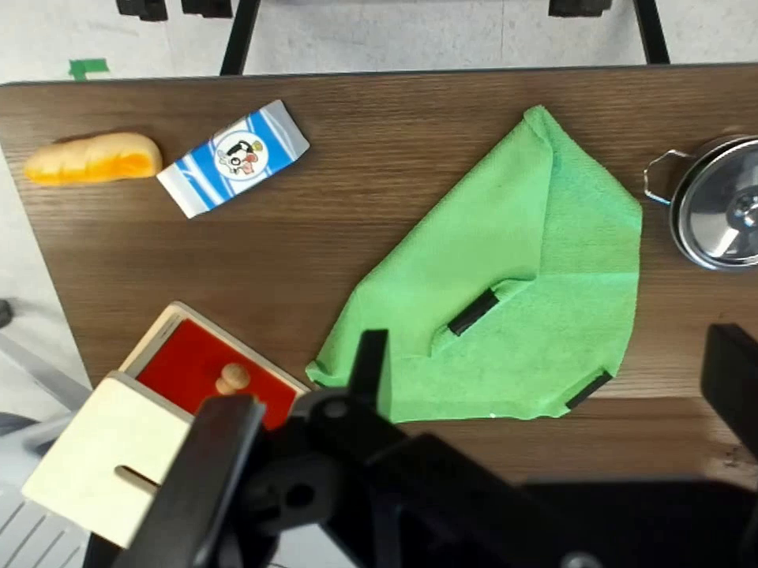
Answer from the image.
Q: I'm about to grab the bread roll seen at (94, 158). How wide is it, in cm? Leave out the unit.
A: 3.3
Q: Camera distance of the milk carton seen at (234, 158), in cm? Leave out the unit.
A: 39.4
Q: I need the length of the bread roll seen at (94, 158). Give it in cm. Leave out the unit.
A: 10.0
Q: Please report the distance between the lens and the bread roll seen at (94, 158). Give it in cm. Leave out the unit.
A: 41.6
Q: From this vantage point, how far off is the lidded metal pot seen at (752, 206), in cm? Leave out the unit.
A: 41.0
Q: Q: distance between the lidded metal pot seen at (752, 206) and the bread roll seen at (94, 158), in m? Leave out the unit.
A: 0.470
